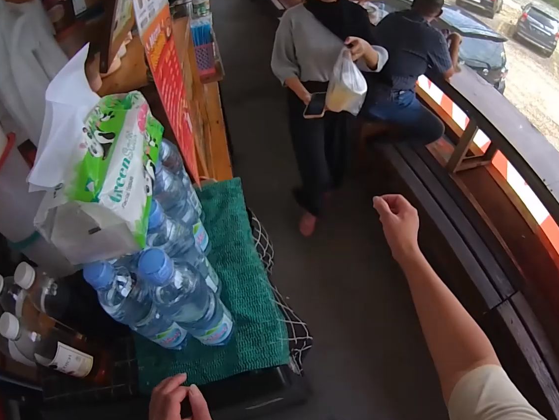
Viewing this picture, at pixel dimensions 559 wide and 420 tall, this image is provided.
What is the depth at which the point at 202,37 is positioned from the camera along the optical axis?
936 millimetres

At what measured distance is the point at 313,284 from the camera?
169.9cm

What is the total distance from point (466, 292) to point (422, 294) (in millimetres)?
913

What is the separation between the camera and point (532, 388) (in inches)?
31.00

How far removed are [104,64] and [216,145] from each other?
676 mm

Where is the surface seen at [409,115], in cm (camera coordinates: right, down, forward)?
(79.0, -61.1, 173.1)

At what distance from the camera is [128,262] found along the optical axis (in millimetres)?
316

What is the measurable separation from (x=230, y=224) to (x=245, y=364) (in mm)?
267

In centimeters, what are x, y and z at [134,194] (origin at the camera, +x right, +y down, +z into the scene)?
(-13.2, -1.5, 25.3)

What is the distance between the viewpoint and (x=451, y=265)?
119.9cm

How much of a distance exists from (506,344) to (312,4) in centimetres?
166.7

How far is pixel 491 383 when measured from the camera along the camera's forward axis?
265 millimetres

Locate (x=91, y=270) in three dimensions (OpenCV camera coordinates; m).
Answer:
(-0.200, 0.057, 0.271)

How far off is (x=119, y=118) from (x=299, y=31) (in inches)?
39.60

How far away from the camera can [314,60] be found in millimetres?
1119

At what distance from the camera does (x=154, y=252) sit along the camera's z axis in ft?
0.92

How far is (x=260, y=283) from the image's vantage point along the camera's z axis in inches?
20.33

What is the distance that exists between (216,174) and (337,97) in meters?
0.49
